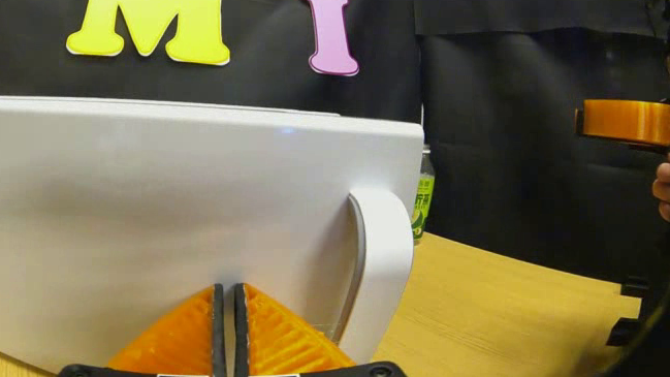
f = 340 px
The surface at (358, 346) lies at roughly 15 cm from the camera.
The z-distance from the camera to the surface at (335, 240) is 16 cm.
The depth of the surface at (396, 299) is 15 cm.
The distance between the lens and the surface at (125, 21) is 45 cm.
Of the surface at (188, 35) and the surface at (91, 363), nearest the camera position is the surface at (91, 363).
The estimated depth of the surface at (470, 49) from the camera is 94 cm.
